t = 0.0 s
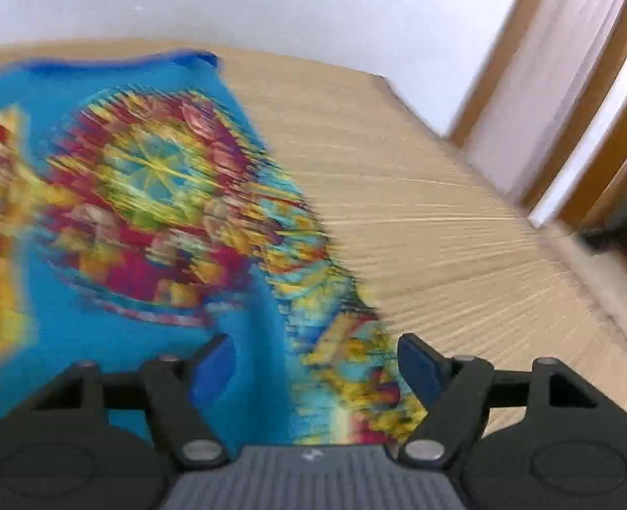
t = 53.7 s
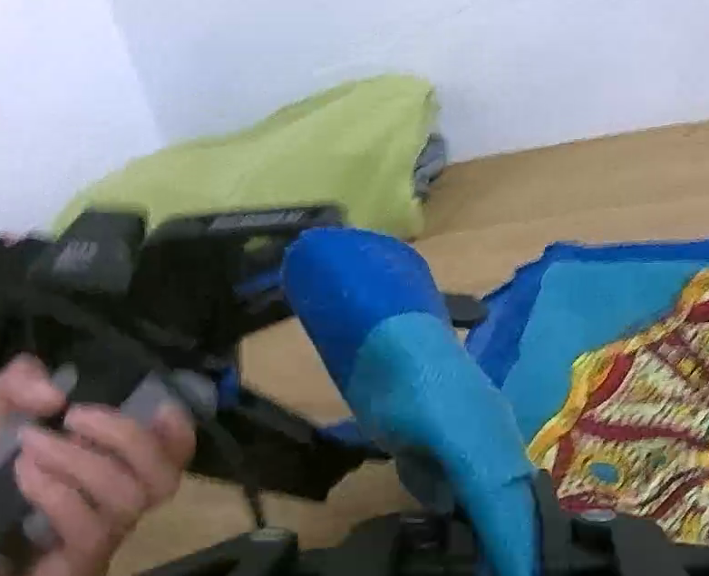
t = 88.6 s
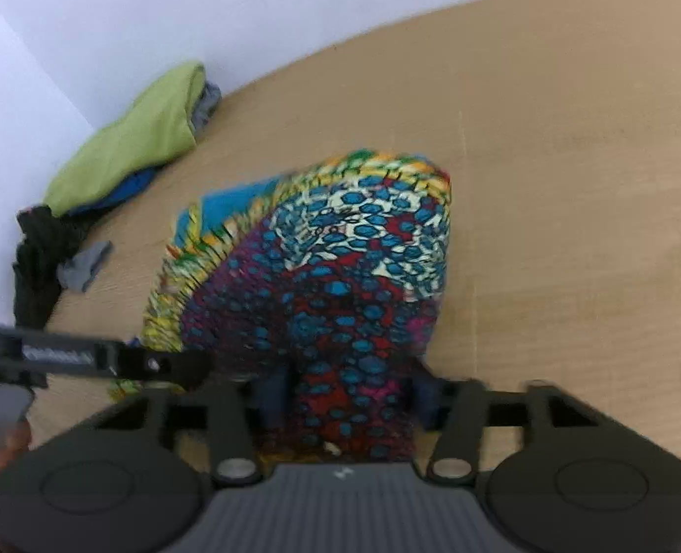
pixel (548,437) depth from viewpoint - 6.1 cm
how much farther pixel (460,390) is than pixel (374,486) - 3.7 cm
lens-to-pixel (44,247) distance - 49.4 cm
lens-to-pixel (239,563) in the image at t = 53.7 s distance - 8.5 cm
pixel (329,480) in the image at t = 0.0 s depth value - 5.2 cm
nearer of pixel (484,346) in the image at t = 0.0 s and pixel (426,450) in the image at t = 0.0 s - pixel (426,450) in the image at t = 0.0 s
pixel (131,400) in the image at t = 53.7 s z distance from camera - 23.0 cm
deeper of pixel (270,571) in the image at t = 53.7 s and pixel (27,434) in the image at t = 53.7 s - pixel (27,434) in the image at t = 53.7 s
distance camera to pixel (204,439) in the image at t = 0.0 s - 6.2 cm
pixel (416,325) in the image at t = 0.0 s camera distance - 19.9 cm
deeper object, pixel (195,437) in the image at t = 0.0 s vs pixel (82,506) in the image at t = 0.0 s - pixel (195,437) in the image at t = 0.0 s
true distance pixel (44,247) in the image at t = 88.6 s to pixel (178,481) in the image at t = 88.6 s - 67.2 cm
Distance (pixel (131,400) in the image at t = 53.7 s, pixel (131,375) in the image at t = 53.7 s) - 0.9 cm
